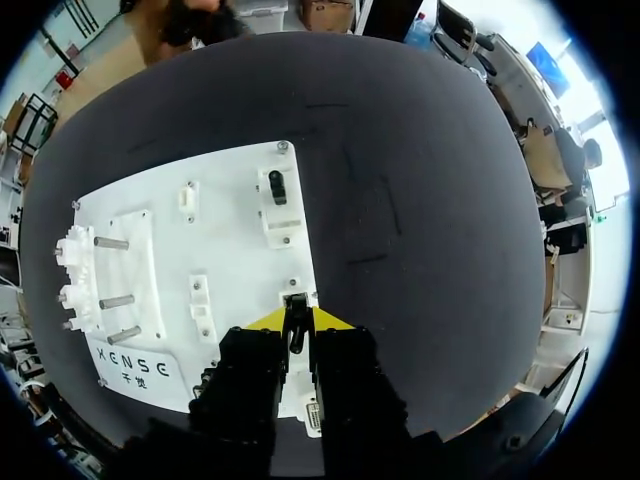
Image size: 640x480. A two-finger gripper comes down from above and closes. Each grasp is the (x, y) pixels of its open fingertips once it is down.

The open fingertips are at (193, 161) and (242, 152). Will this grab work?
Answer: No

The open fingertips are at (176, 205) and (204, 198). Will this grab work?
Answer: Yes

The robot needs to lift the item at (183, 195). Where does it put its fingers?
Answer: [[173, 206], [207, 197]]

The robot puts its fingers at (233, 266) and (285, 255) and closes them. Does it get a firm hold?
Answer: No

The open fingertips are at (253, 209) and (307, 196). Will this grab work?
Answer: Yes

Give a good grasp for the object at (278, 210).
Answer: [[249, 207], [308, 185]]

